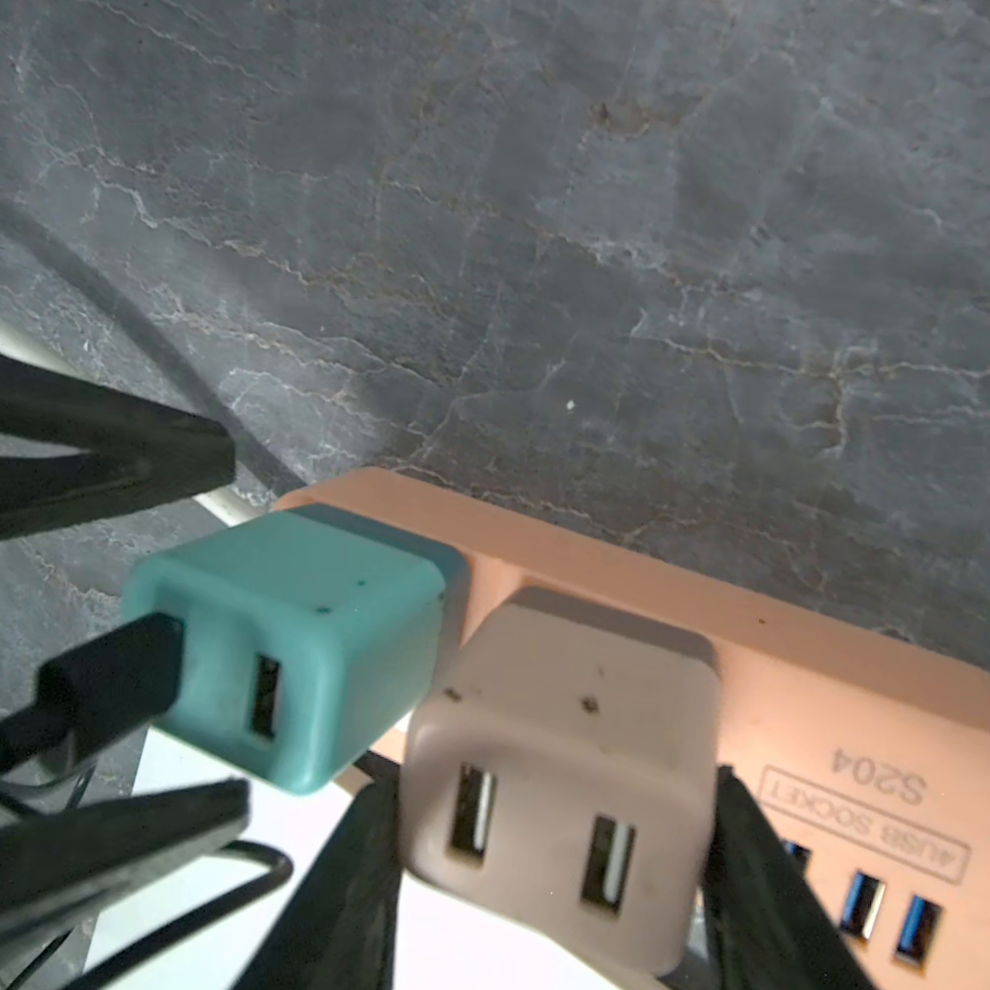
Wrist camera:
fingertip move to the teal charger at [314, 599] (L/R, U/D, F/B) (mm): 36 left, 22 up, 17 forward
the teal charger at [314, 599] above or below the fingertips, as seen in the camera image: above
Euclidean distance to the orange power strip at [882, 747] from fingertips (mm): 55
